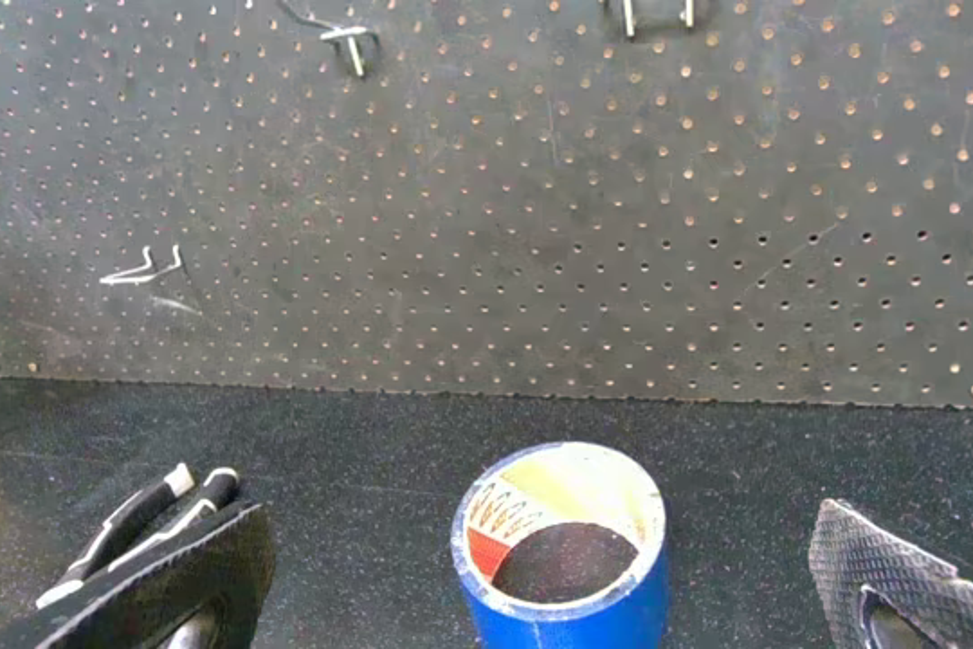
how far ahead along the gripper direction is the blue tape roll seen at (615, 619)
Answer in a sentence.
In the pointing direction, the distance still to close between the jaws and the blue tape roll seen at (615, 619) is 6.1 centimetres.

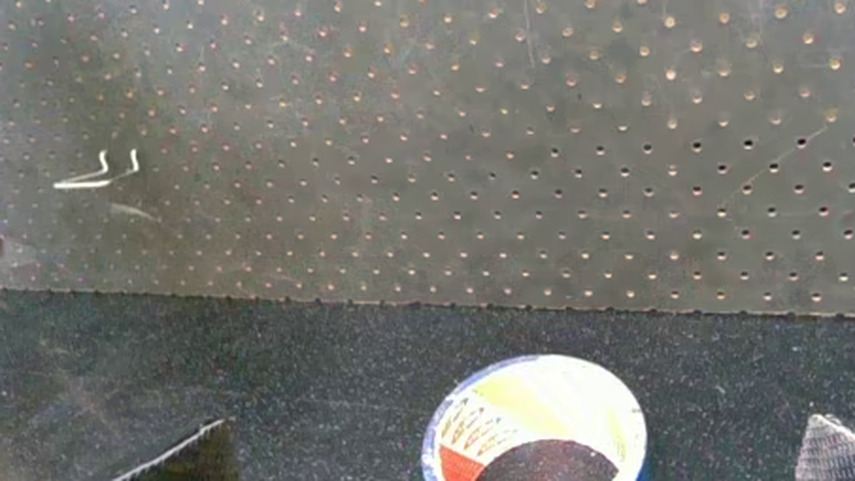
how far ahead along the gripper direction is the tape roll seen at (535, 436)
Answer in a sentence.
In the pointing direction, the distance still to close between the jaws and the tape roll seen at (535, 436) is 14.0 centimetres.

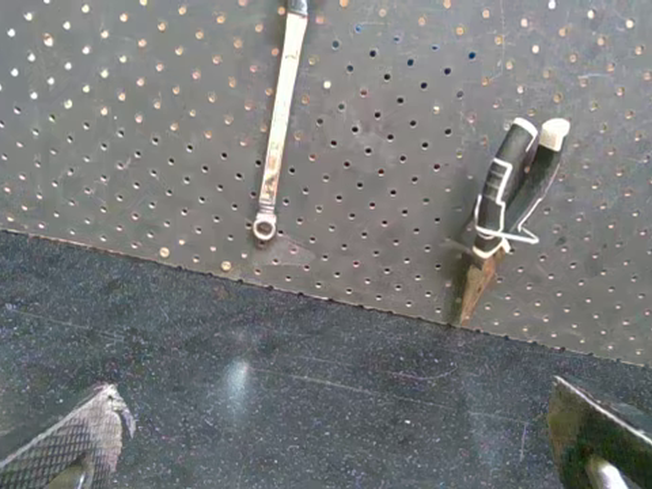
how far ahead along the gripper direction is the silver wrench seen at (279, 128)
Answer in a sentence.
In the pointing direction, the distance still to close between the jaws and the silver wrench seen at (279, 128) is 24.1 centimetres.

